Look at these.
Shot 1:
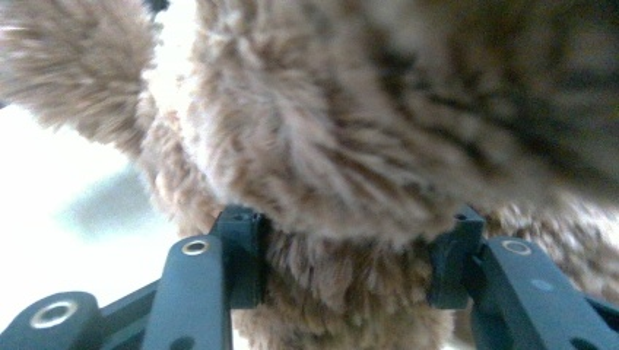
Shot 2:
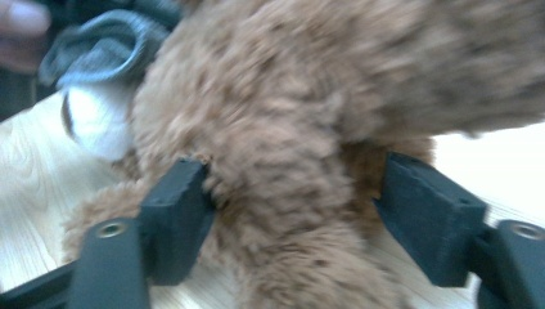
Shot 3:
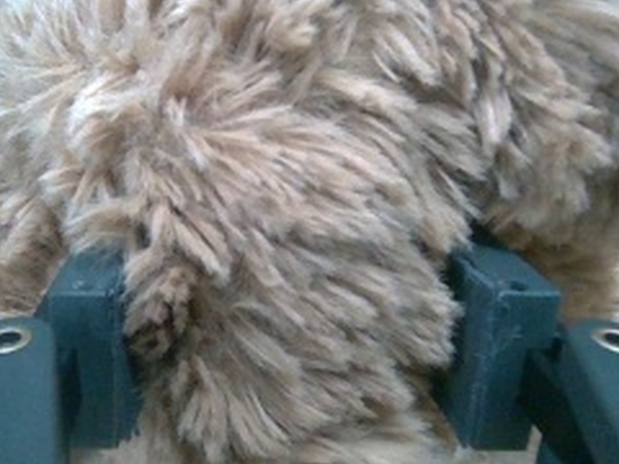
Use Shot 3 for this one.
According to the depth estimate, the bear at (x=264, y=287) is 0.07 m from the camera.
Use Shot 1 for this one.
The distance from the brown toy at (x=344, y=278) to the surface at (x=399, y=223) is 0.02 m.
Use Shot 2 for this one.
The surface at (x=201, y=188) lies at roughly 0.08 m from the camera.
